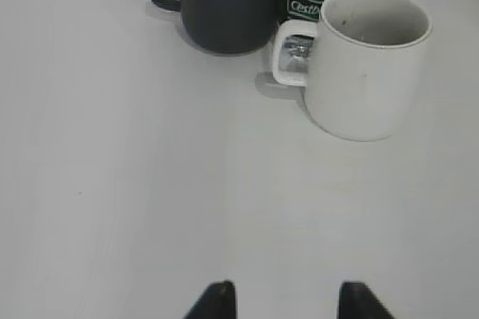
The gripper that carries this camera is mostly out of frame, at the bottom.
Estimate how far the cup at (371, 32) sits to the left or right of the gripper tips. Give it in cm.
right: 7.6 centimetres

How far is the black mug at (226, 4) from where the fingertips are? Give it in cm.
roughly 37.2 centimetres

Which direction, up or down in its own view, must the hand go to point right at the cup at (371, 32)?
up

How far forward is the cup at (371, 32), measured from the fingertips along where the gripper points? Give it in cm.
roughly 34.3 centimetres

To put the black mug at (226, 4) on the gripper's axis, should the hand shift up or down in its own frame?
up

